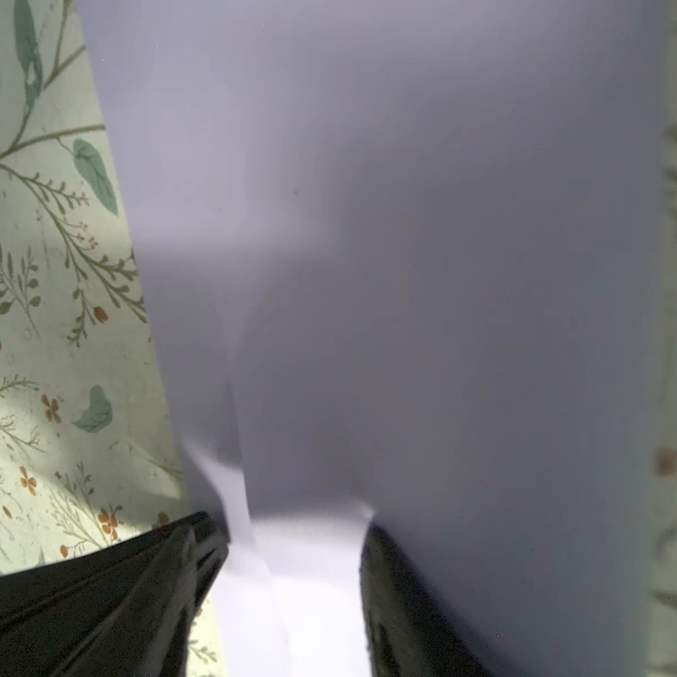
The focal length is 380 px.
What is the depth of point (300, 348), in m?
0.089
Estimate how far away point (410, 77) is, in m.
0.066
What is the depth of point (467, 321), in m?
0.071
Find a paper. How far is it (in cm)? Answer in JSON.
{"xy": [391, 172], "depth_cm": 7.1}
